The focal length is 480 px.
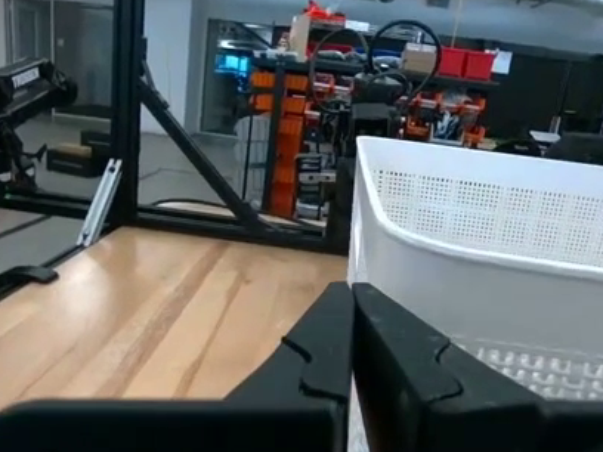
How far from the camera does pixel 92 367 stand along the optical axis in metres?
0.41

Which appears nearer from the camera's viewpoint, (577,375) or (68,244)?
(577,375)

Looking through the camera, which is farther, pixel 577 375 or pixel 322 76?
pixel 322 76

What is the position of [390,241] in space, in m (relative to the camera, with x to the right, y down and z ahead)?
(0.024, 0.004, 0.129)

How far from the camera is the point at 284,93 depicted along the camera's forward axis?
100.27 inches

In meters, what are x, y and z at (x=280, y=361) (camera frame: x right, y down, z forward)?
(-0.003, 0.019, 0.069)

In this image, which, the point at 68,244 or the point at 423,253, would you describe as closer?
the point at 423,253

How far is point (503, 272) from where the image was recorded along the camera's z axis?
0.12m

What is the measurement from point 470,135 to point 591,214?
2151mm

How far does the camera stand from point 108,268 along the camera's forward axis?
0.62m

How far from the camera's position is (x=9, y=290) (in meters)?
0.53

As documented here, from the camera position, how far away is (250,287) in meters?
0.61

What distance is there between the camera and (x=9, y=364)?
0.41 metres

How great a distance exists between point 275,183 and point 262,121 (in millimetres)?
356

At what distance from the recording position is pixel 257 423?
3.4cm

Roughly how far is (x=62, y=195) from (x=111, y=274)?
12.58 inches

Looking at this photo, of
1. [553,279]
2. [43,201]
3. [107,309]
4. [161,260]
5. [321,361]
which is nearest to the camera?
[321,361]

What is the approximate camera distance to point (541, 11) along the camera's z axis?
4276 millimetres

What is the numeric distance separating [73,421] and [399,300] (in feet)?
0.34

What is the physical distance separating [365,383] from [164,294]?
1.683 feet

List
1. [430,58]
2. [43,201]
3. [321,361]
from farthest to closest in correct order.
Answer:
[430,58], [43,201], [321,361]

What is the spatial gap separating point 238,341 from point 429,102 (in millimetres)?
2060

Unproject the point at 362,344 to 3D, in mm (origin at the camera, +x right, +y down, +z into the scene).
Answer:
(11, 21, 86)
